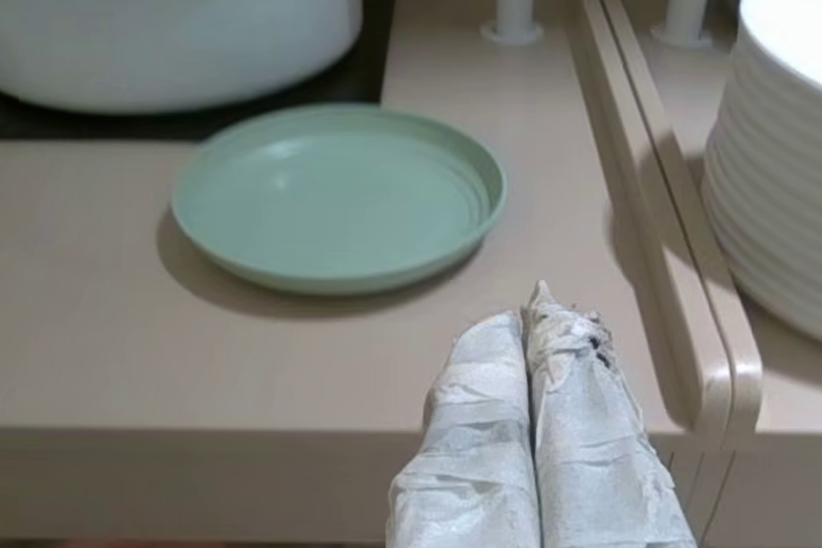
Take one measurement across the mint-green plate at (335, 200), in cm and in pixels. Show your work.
True span ≈ 19.2 cm
Endpoints: (173, 200), (503, 200)
Span in pixels = 503 - 173 = 330 px
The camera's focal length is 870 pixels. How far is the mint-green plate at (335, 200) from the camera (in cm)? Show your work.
Distance = focal length * true span / span in pixels = 870 * 19.2 / 330 = 50.6 cm
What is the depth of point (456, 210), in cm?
52.1
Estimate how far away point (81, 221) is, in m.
0.517
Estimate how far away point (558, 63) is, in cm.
68.5
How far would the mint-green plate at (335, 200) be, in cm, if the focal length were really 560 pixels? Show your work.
Distance = focal length * true span / span in pixels = 560 * 19.2 / 330 = 32.6 cm
